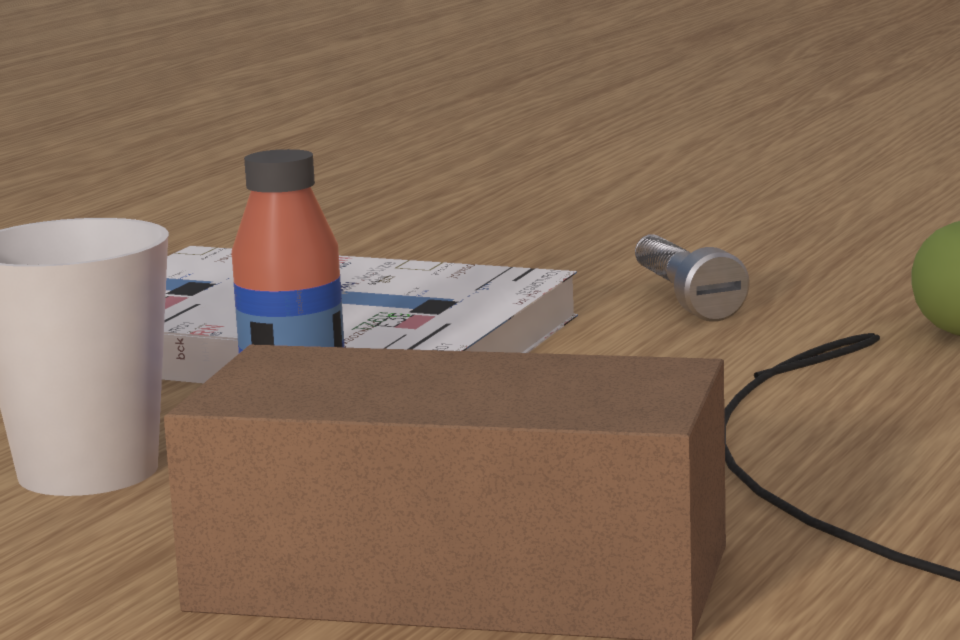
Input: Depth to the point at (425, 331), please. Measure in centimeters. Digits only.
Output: 105.7
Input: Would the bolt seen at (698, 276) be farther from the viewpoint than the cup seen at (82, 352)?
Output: yes
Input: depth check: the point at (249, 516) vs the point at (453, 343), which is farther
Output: point at (453, 343)
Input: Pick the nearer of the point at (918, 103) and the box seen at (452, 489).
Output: box seen at (452, 489)
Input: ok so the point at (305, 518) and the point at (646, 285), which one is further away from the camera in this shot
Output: point at (646, 285)
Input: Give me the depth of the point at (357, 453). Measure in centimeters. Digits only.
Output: 76.1
